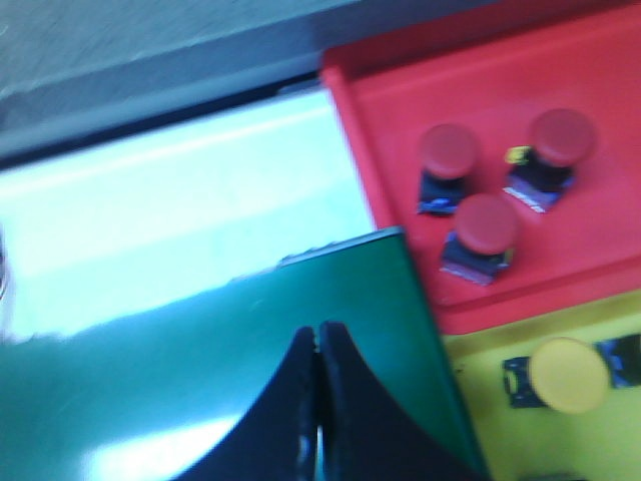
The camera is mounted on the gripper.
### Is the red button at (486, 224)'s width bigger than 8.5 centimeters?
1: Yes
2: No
2: No

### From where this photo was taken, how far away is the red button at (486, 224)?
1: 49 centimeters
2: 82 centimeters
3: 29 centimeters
3: 29 centimeters

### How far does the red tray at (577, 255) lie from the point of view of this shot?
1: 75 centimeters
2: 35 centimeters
2: 35 centimeters

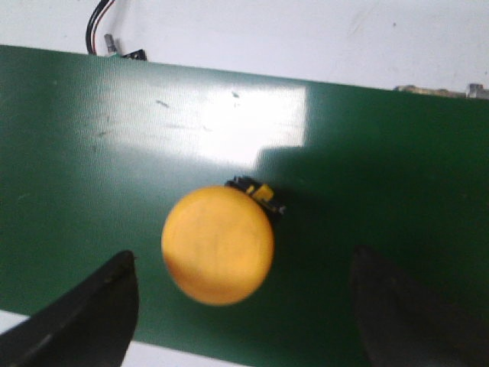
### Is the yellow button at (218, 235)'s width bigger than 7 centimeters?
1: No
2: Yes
1: No

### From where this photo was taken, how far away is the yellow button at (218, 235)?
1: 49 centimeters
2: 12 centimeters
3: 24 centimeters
2: 12 centimeters

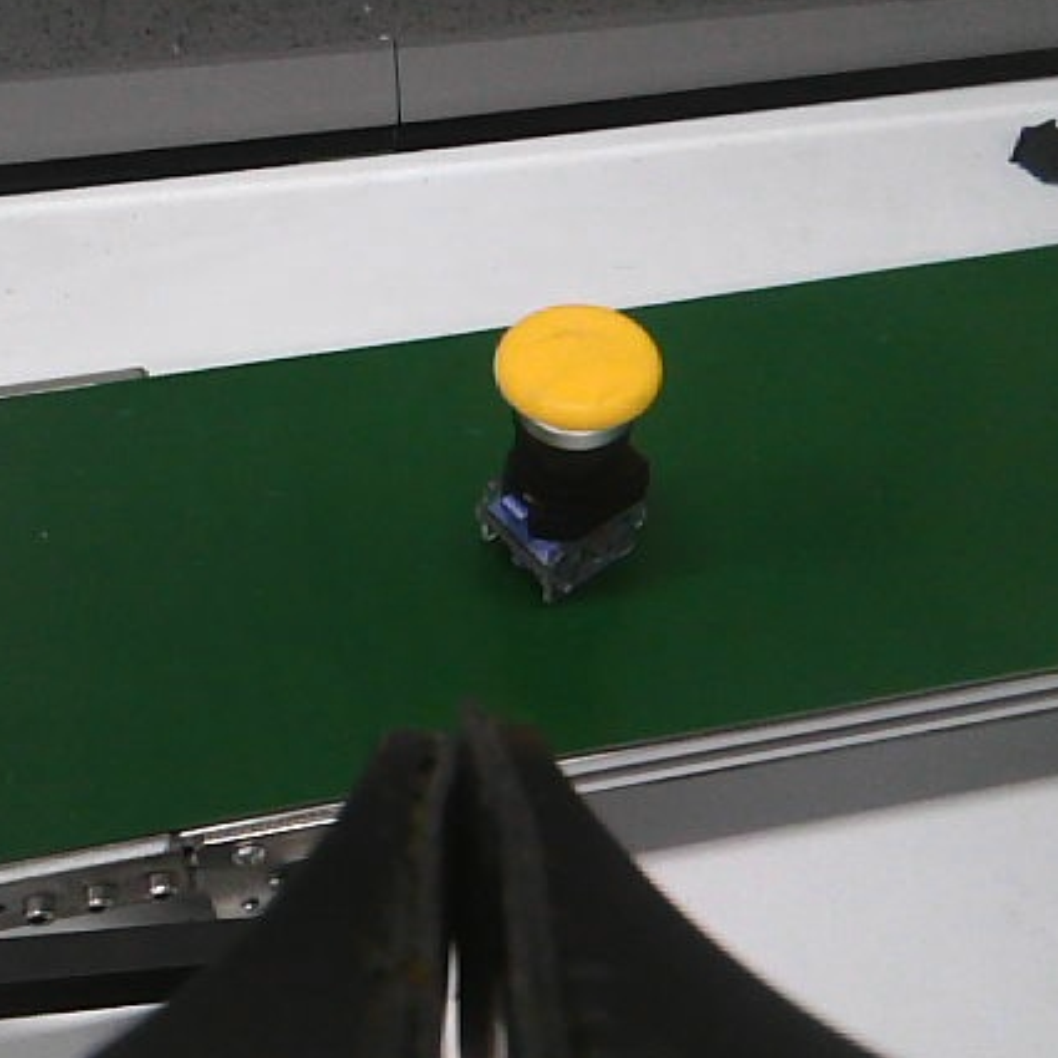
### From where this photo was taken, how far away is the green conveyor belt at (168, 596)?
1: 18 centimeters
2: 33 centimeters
2: 33 centimeters

